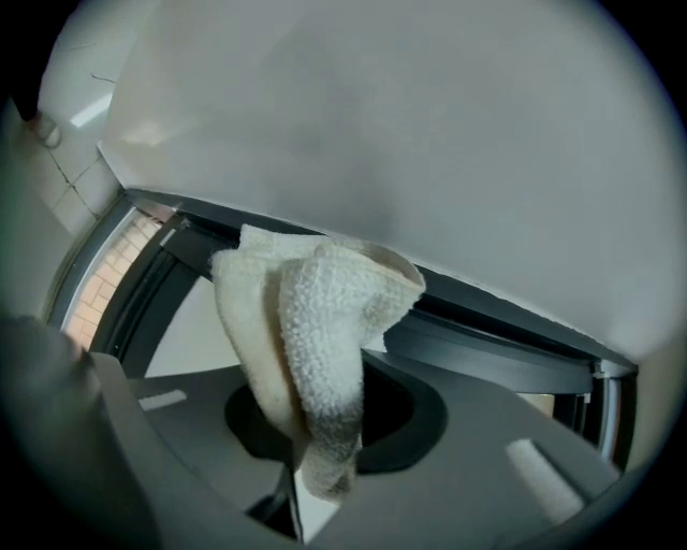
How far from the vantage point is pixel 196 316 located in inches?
7.57

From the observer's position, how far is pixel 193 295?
0.667 feet

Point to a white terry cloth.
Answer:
[312, 345]

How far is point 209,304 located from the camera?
0.20m
